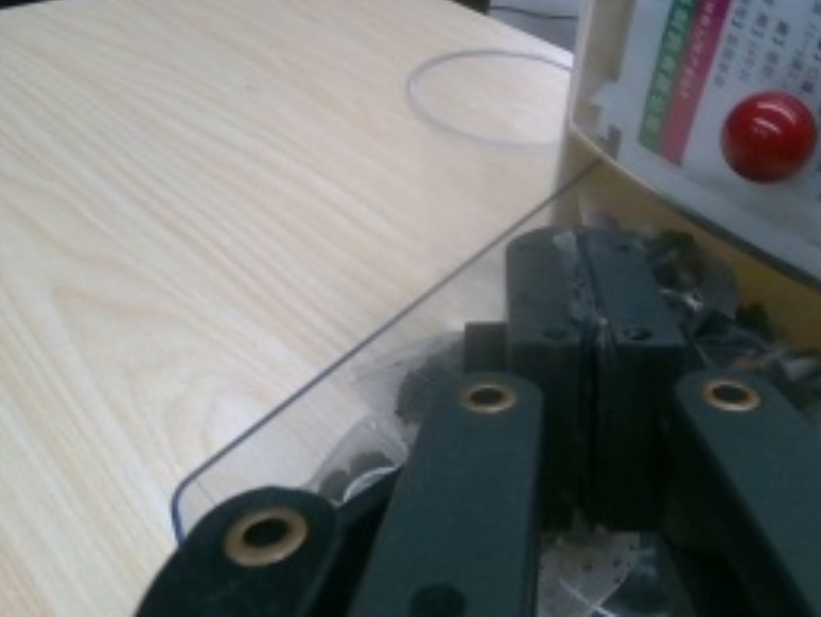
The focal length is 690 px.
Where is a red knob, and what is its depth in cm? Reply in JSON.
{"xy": [771, 135], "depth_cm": 13.0}
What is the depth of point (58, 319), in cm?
25.5
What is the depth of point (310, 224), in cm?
31.4
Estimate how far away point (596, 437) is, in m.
0.08
